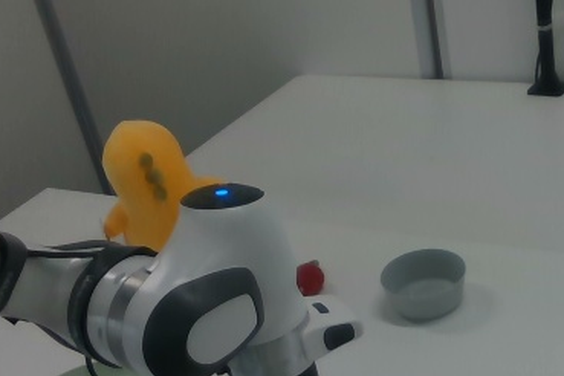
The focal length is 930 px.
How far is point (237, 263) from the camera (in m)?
0.760
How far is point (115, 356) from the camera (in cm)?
74.4
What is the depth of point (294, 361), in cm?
83.3
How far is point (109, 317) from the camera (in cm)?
73.1
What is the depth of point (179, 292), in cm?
71.9
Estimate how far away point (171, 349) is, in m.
0.715
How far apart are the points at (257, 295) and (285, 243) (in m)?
0.055
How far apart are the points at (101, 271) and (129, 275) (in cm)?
3.2
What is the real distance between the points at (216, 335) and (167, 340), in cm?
4.1
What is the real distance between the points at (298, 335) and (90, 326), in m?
0.178
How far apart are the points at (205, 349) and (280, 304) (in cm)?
9.6
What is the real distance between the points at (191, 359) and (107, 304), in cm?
8.2
